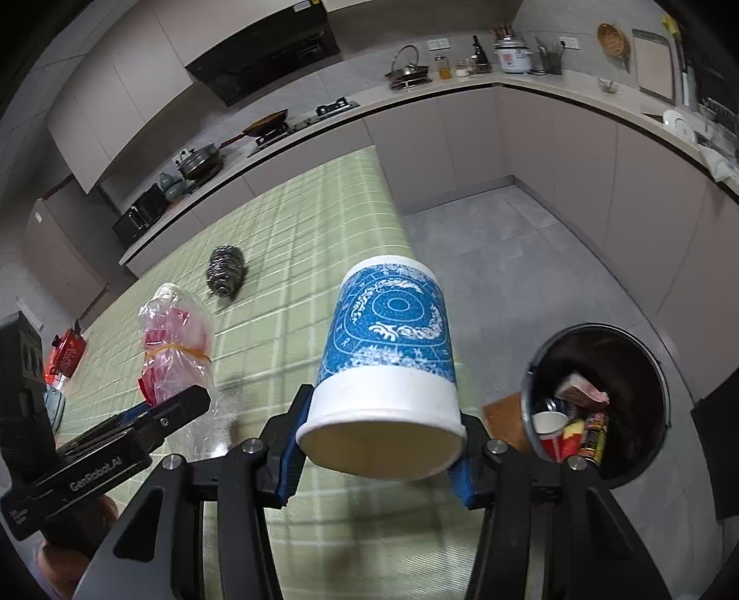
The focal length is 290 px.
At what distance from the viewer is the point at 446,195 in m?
1.749

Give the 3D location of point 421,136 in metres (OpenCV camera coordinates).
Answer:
(0.298, -1.076, 1.416)

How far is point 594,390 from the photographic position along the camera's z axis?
376 millimetres

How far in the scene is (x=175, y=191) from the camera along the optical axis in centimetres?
164.5

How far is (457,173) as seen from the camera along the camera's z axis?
5.331 feet

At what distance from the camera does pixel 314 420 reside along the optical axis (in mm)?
76

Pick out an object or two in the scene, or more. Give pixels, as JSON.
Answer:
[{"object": "white rim band", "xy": [391, 392]}, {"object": "round black trash bin", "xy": [647, 351]}]

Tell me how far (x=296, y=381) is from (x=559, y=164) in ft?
5.223

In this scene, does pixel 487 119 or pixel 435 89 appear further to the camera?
pixel 487 119

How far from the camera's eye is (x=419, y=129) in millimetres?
1377

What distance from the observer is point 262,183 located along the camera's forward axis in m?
1.487

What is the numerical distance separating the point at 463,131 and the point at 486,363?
53.67 inches

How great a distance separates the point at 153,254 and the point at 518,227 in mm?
2526

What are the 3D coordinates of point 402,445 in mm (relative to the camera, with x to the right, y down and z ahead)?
(9, 37, 76)

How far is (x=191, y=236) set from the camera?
164.6 centimetres

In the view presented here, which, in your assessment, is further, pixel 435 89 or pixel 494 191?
pixel 494 191

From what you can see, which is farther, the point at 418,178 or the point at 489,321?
the point at 418,178

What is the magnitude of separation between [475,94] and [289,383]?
1818 mm
